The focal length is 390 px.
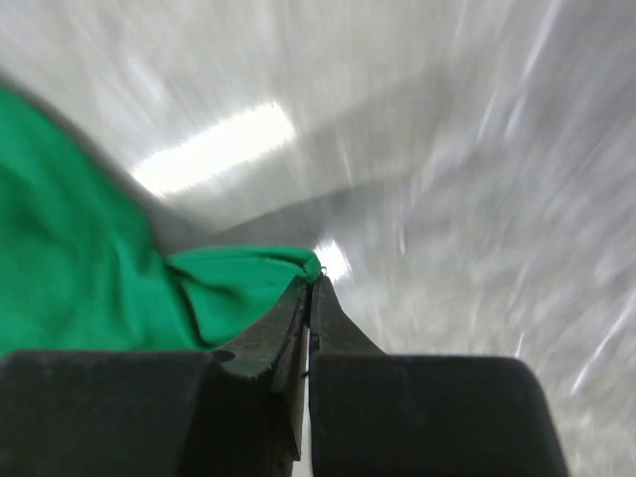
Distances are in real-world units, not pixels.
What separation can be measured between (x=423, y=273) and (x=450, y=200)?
5.1 centimetres

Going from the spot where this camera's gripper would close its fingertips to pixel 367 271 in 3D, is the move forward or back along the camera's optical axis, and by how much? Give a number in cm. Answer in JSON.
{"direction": "forward", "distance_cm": 10.9}

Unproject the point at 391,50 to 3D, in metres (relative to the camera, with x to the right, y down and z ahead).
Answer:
(0.036, -0.103, 0.215)

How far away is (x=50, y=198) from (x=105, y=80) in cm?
9.2

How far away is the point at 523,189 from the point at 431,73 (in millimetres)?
86

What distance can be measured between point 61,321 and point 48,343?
0.076 ft

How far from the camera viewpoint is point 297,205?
251 mm

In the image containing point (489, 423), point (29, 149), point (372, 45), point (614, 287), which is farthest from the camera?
point (29, 149)

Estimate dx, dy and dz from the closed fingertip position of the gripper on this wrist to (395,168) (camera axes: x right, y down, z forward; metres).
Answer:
(0.047, -0.060, 0.085)

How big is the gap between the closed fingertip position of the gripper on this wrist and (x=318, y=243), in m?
0.109

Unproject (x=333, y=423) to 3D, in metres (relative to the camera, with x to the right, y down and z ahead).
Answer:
(0.001, 0.014, 0.030)

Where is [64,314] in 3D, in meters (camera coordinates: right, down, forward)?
(-0.198, 0.058, 0.291)

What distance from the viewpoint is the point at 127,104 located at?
0.248 meters

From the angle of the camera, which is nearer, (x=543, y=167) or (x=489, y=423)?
(x=489, y=423)

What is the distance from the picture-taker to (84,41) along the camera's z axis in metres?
0.239

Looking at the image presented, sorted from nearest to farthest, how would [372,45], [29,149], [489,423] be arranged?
1. [489,423]
2. [372,45]
3. [29,149]

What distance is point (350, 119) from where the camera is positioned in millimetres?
230

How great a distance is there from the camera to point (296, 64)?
0.225 meters

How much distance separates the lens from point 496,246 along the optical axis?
240mm

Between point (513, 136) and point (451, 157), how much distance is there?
0.035 metres

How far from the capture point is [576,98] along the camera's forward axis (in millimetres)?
208

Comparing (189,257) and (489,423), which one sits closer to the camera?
(489,423)

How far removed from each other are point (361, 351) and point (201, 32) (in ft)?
0.727

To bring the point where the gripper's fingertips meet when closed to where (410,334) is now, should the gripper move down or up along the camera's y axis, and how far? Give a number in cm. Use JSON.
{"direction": "down", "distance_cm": 4.8}

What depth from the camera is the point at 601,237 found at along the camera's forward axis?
8.98 inches

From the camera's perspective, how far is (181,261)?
0.263 metres
